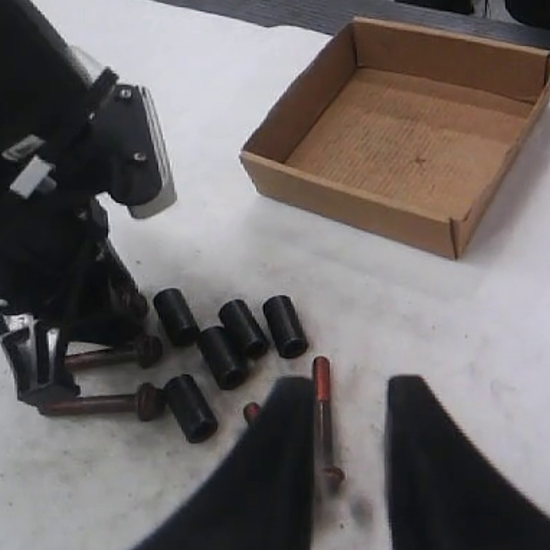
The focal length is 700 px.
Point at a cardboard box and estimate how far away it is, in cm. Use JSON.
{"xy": [393, 140], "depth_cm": 49.4}
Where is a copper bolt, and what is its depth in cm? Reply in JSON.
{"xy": [331, 472], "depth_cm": 34.3}
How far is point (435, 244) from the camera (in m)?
0.416
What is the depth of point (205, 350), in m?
0.397
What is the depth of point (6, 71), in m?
0.273
